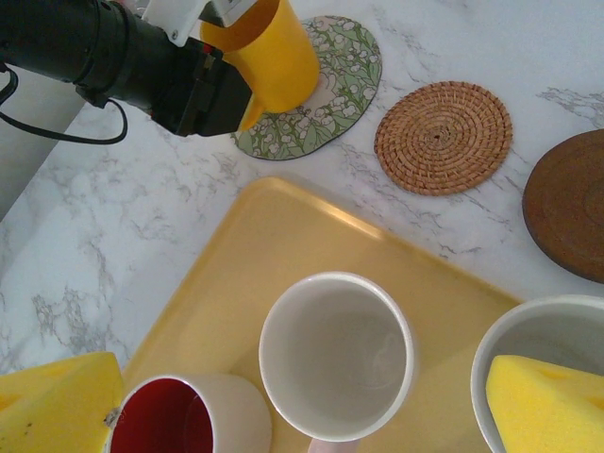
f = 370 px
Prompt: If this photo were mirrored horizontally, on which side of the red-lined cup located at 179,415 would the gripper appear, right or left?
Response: left

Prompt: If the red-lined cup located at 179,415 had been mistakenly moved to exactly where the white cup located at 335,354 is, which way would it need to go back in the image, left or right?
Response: left

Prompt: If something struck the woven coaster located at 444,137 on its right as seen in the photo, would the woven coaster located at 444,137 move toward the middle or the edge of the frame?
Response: the middle

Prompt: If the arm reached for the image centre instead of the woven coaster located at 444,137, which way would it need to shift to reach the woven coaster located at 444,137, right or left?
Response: right

